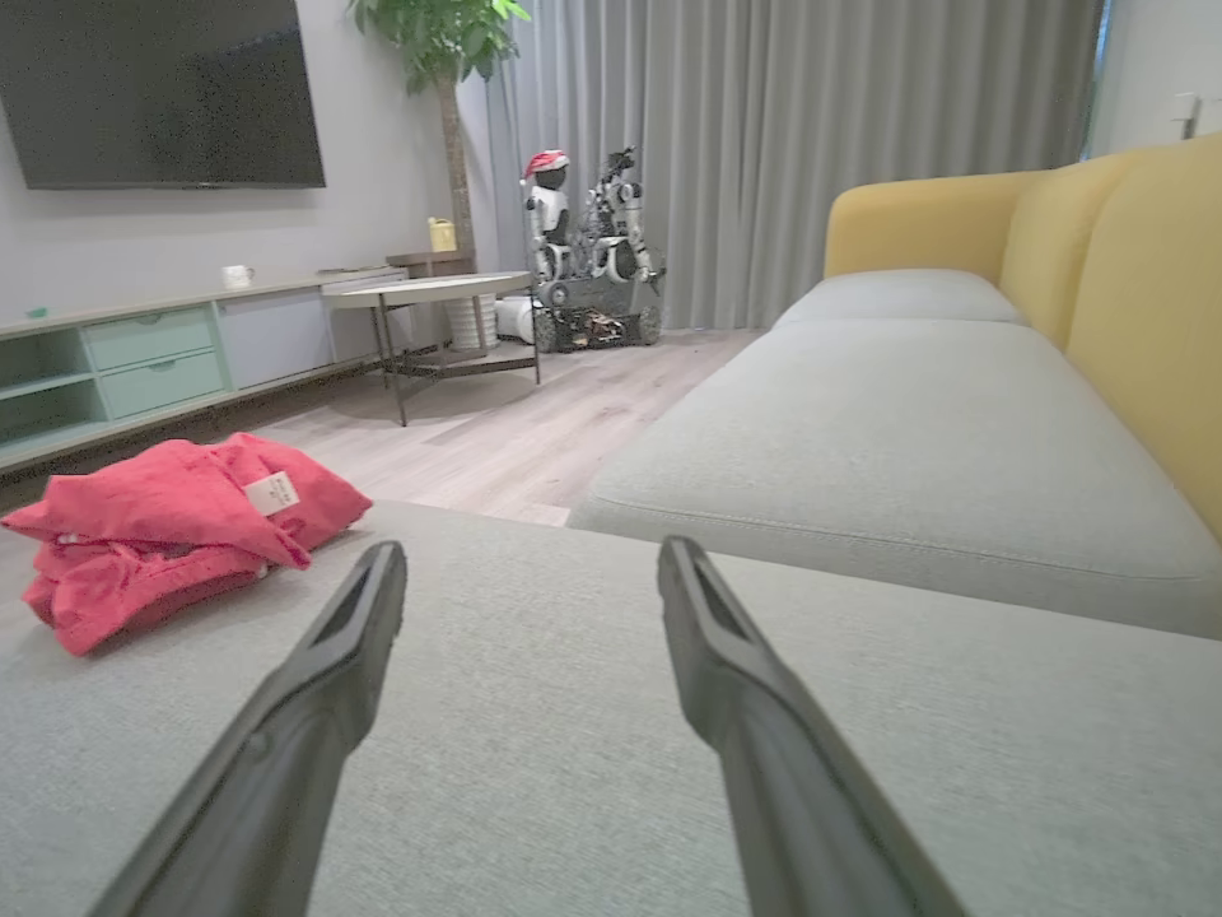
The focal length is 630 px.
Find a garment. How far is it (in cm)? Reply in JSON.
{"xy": [177, 530], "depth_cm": 40.6}
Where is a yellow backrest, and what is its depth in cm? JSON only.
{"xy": [1197, 333], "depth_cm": 63.2}
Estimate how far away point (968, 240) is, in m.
2.202
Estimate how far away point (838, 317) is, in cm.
148.9
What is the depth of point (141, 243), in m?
2.237
